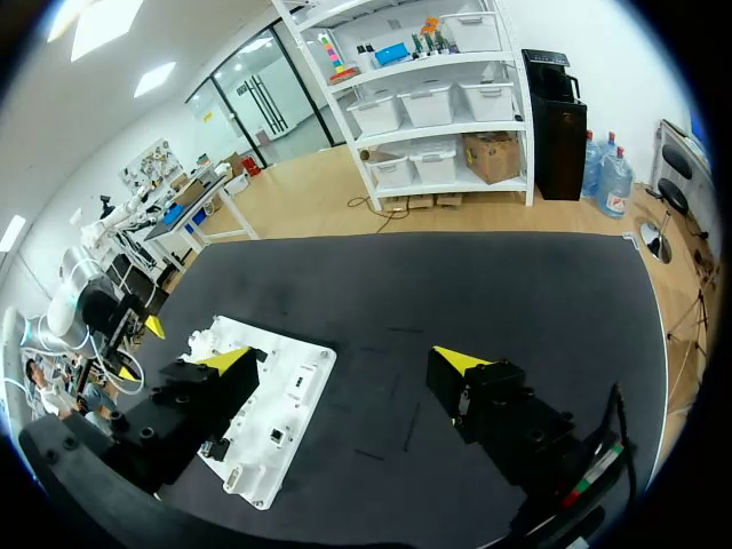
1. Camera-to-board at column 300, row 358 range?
312 mm
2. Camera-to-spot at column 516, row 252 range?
289 mm
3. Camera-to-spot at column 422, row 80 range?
1239 mm
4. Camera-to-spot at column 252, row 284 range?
482 mm
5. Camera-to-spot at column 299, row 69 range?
2164 mm
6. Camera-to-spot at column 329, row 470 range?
198 mm
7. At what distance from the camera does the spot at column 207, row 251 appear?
716 mm
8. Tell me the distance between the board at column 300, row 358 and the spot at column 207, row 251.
612 mm
